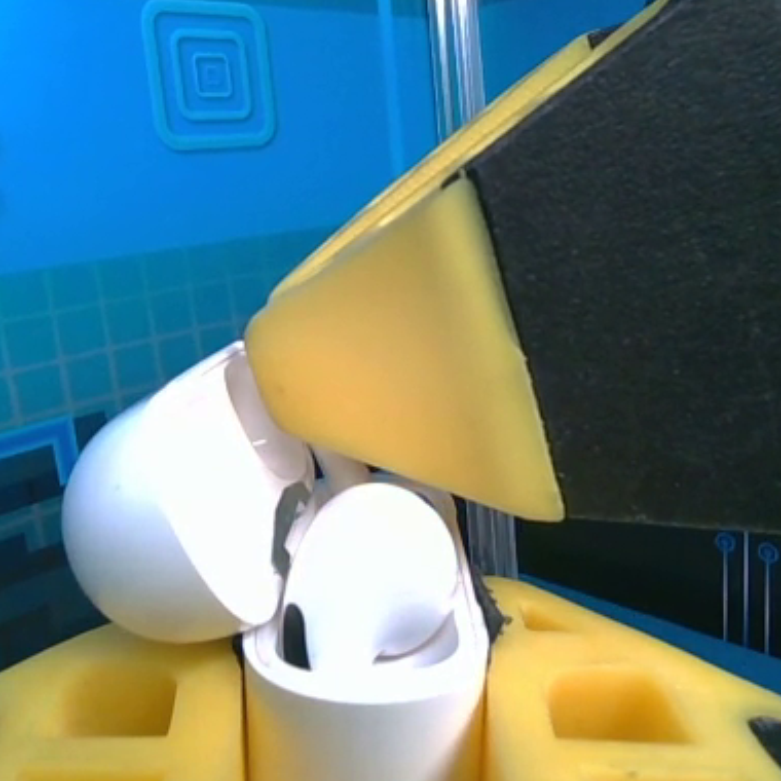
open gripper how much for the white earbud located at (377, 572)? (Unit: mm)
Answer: 15 millimetres
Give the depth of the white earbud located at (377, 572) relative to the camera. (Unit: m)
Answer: 0.068 metres
